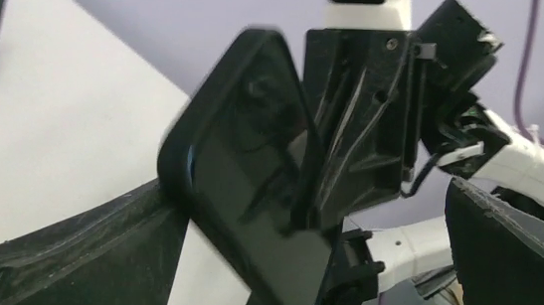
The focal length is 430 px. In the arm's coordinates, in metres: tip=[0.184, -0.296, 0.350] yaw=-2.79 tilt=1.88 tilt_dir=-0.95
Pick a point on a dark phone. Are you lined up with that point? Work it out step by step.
Dark phone: pixel (243, 154)
Spot straight below the gripper: (255, 241)
Offset right in the picture ≈ -0.024 m
Offset up in the picture ≈ 0.007 m
Picture right, in the arm's axes = (cos(yaw), sin(yaw)) = (cos(-2.79), sin(-2.79)) = (-0.939, -0.344)
Picture up, in the arm's axes = (-sin(yaw), cos(yaw)) = (0.344, -0.939)
Move = offset right · picture right + offset up · picture up = -0.024 · (-0.939, -0.344) + 0.007 · (0.344, -0.939) = (0.025, 0.002) m
Goal = tip + move = (0.184, -0.296) + (0.025, 0.002) = (0.209, -0.294) m
Length of the move = √(0.025² + 0.002²) = 0.025 m
Lined up (within 0.02 m)? 0.025 ≥ 0.02, so no
